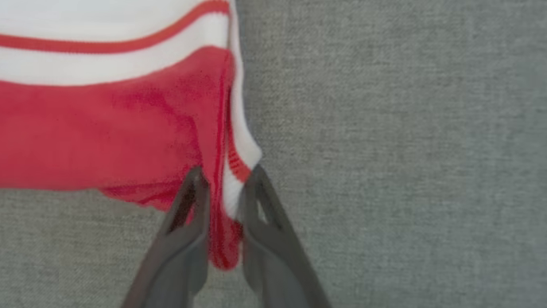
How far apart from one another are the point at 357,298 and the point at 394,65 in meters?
0.073

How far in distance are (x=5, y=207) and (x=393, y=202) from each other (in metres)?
0.128

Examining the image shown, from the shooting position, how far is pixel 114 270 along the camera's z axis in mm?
126

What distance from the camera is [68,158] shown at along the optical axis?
4.68 inches

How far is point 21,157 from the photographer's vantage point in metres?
0.119

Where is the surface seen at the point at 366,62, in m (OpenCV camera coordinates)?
(0.027, -0.028, 0.123)

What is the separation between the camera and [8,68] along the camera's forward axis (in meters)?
0.115

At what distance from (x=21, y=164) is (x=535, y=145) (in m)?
0.161

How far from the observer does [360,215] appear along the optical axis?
0.126 m

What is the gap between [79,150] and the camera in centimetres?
11.9

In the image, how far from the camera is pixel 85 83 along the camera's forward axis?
0.116 m

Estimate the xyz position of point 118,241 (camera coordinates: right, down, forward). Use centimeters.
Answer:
(-5.2, 3.0, 12.5)

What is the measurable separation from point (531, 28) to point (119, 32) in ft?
0.406

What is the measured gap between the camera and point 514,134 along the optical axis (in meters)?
0.126

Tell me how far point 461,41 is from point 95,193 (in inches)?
4.85

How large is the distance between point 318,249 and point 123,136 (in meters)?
0.071

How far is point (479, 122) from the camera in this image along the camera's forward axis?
12.5 centimetres

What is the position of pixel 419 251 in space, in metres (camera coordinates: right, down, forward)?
(0.044, 0.030, 0.128)
